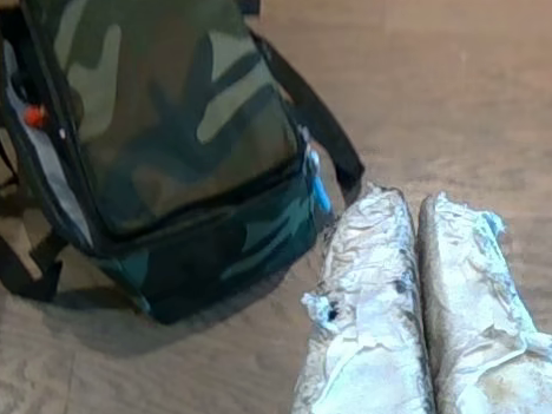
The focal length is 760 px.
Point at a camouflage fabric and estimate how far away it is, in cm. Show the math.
Position in the image: (179, 116)
Opposite edges: (72, 103), (246, 26)
Size in pixels = √((246 − 72)² + (103 − 26)²) = 190 px
Actual size ≈ 16.2 cm
Depth = focal length × actual size / size in pixels = 760 × 16.2 / 190 = 64.8 cm
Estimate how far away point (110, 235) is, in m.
0.62
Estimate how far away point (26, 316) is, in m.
0.75
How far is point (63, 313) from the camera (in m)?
0.75
